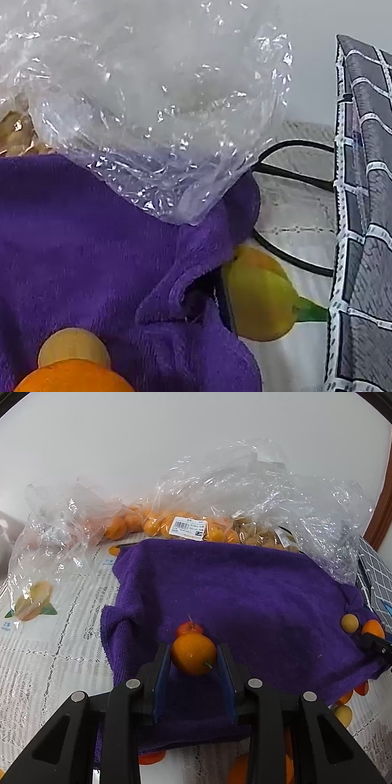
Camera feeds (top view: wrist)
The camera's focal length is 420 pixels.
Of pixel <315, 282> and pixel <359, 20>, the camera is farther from pixel <359, 20>.
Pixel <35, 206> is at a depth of 23.0 cm.
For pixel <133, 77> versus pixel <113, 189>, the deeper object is pixel <133, 77>.
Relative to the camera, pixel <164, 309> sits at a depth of 15.0 cm.
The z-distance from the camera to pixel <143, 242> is 20.6 cm.
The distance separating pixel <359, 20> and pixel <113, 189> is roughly 33.0 cm.
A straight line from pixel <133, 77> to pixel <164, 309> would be 15.7 cm long.
